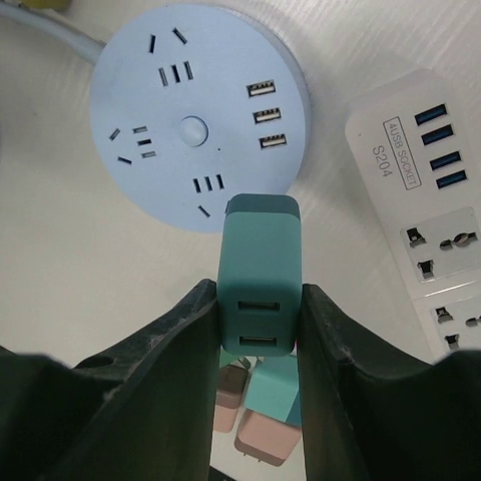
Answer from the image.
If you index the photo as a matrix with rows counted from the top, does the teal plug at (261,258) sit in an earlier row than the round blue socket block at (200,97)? No.
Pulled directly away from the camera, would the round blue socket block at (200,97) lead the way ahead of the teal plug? Yes.
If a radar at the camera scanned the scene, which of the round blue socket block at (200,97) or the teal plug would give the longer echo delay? The round blue socket block.
